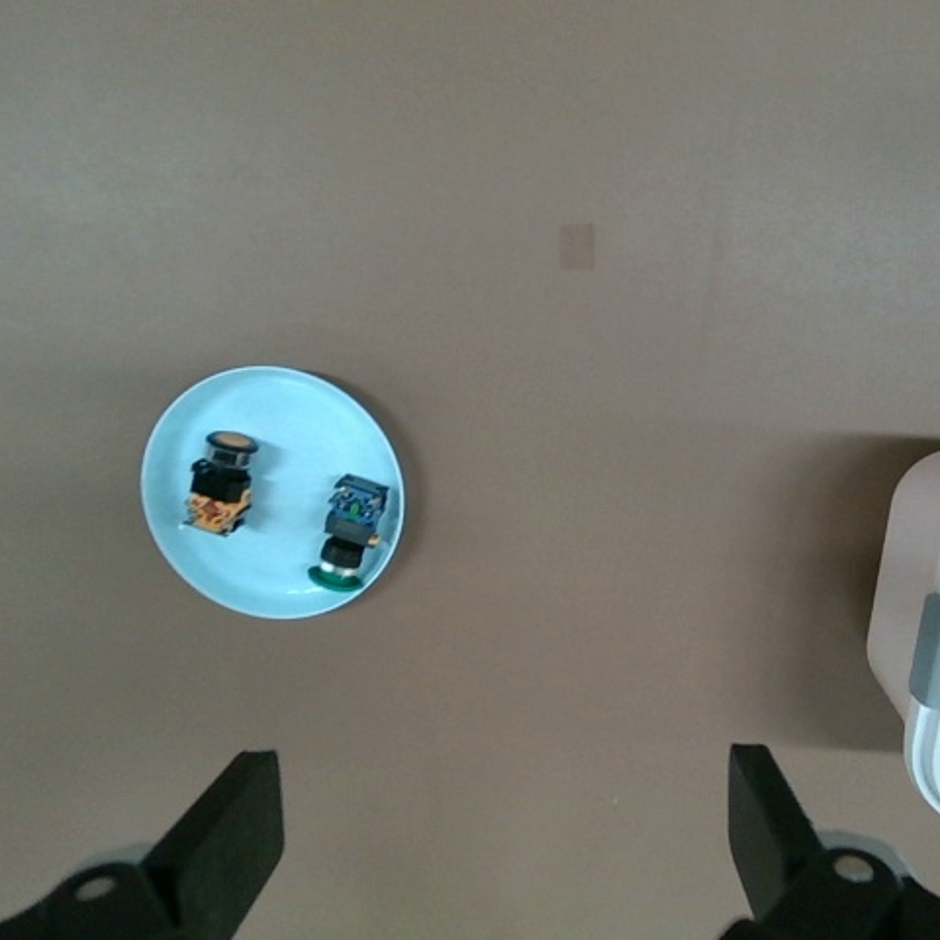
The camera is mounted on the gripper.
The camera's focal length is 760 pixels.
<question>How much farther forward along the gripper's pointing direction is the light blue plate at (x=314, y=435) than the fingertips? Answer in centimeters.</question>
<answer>Approximately 38.4 centimeters.</answer>
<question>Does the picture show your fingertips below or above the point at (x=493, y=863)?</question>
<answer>Above.</answer>
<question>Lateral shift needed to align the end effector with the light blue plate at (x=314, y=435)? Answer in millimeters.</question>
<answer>Left 165 millimeters.</answer>
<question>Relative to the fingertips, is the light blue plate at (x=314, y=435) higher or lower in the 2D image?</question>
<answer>Higher.</answer>
